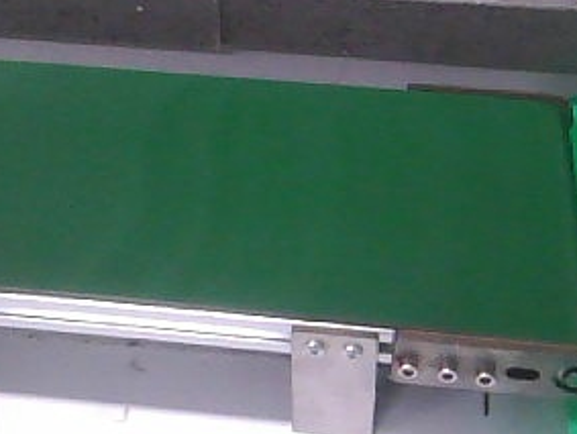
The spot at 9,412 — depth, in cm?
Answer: approx. 44.6 cm
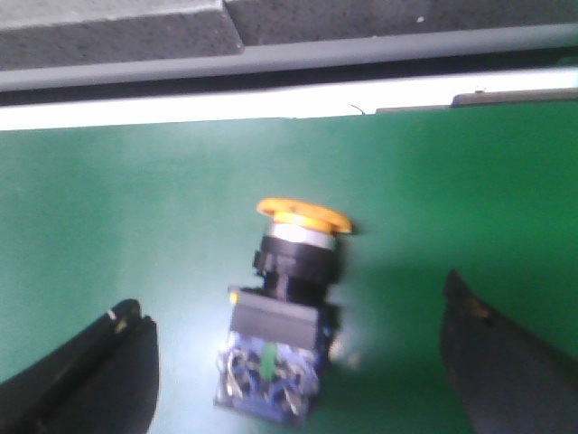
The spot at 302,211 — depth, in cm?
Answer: approx. 16.7 cm
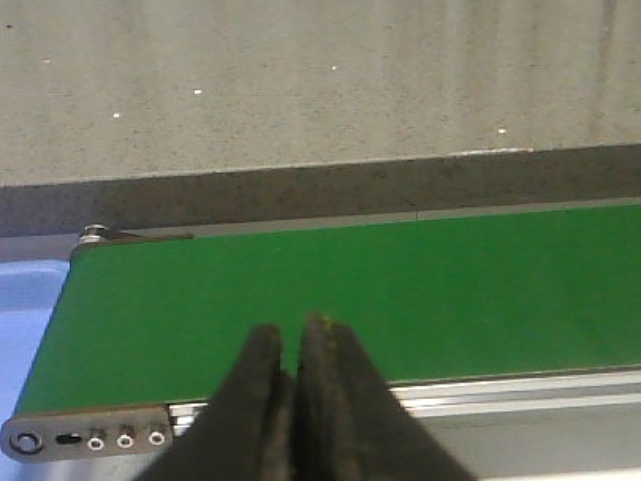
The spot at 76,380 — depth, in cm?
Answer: approx. 39.0 cm
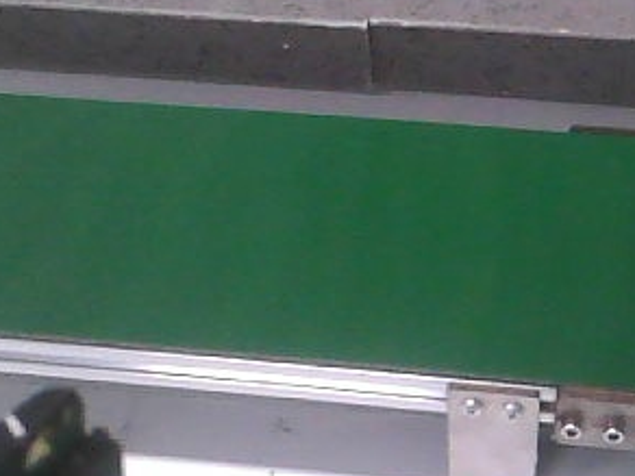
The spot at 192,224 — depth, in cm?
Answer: approx. 45.7 cm
